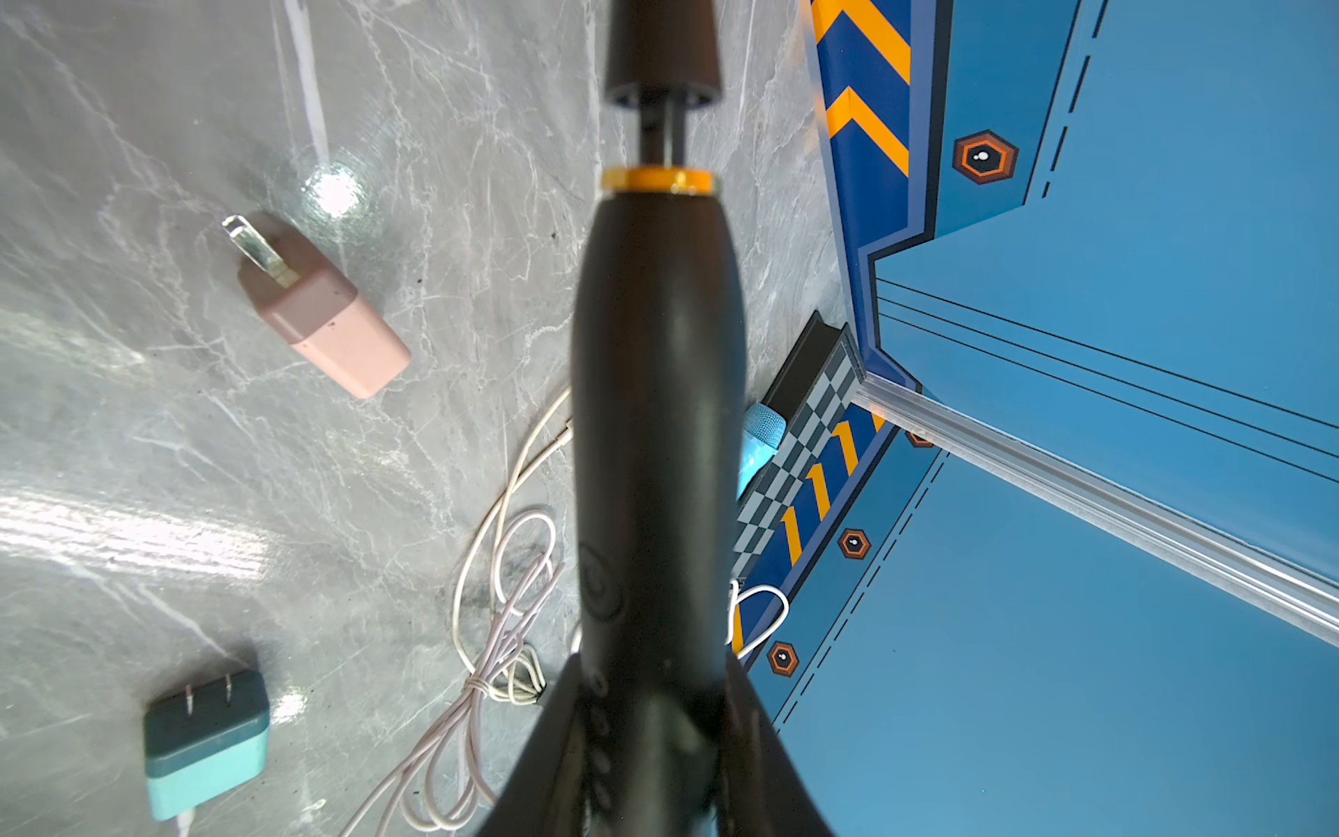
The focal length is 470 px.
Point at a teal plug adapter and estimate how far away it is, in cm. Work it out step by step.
Location: (206, 730)
Edges: (191, 688), (220, 793)
Size in pixels = √((220 − 191)² + (793 − 688)²) = 109 px
Physical size ≈ 5.0 cm
Depth = focal length × physical size / size in pixels = 470 × 5.0 / 109 = 21.6 cm
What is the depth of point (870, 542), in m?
0.72
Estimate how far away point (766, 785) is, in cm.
5.7
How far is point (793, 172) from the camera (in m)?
0.38
